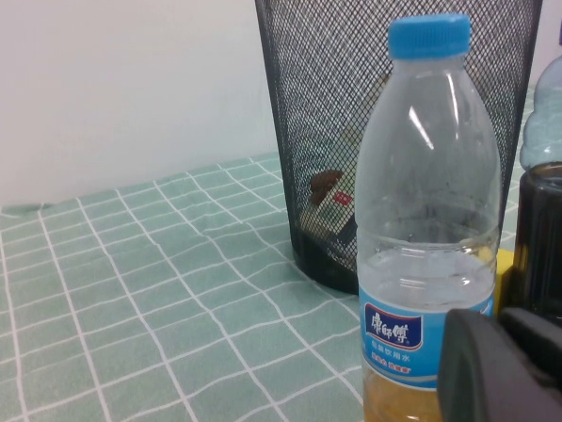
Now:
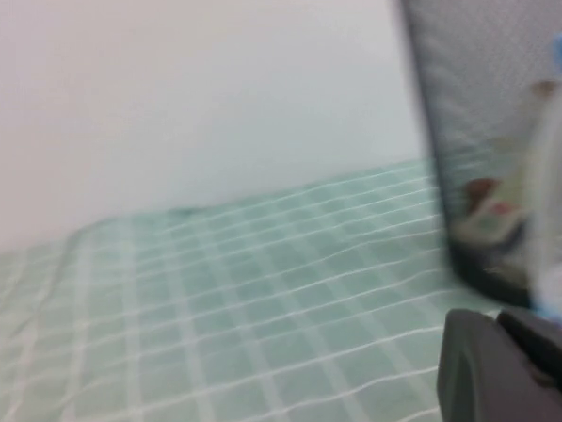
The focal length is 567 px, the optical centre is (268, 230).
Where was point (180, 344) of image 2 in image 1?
[12, 357]
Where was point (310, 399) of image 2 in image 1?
[150, 408]
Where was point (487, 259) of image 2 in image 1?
[329, 249]
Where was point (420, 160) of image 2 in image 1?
[277, 153]
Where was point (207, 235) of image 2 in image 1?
[55, 233]
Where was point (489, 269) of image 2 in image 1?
[331, 259]
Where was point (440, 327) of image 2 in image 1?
[285, 320]
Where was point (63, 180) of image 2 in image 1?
out of view
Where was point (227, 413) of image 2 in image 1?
out of view
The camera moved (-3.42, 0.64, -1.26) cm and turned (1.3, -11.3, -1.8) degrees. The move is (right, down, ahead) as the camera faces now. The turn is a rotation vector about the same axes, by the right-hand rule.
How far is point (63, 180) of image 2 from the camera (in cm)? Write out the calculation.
Match in image 1: out of view, so can't triangulate
Depth ≈ 72.4 cm
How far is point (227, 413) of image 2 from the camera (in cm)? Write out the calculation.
Match in image 1: out of view, so can't triangulate
Depth ≈ 38.5 cm
